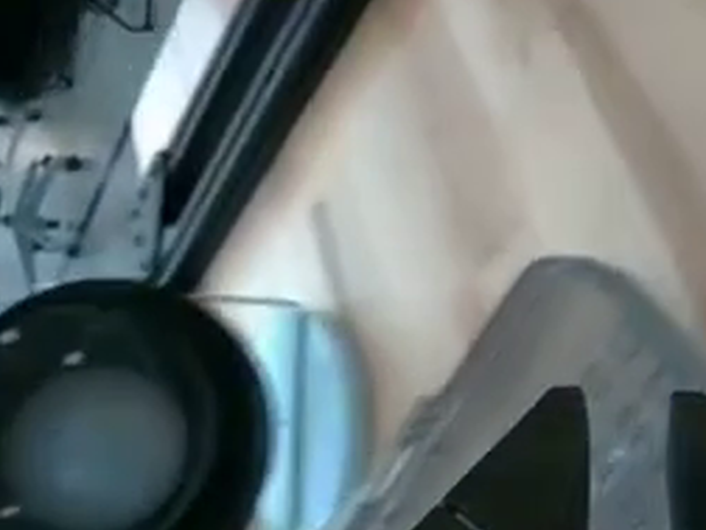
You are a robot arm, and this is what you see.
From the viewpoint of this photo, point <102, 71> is 372.2 centimeters away.
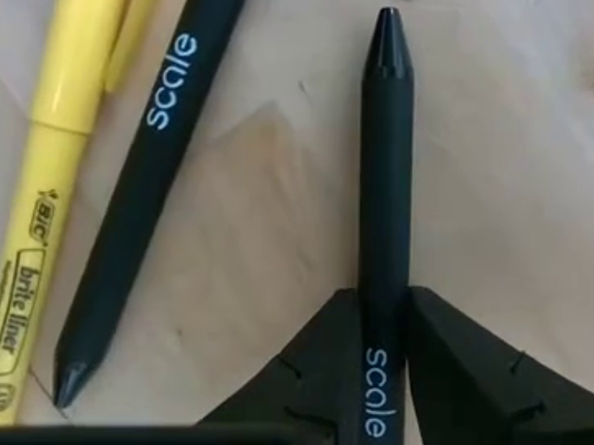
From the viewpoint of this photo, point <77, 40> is 8.8 centimeters away.
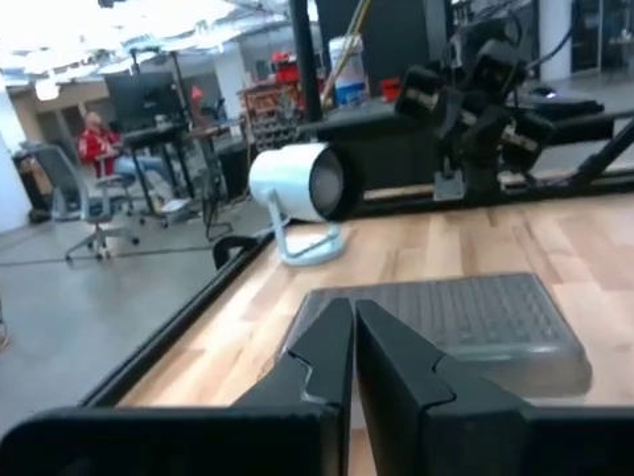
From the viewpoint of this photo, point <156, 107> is 398.8 centimeters away.
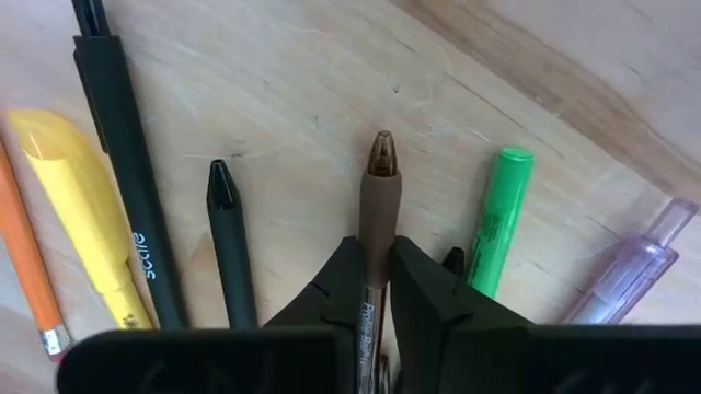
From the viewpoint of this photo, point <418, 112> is 9.2 centimeters away.
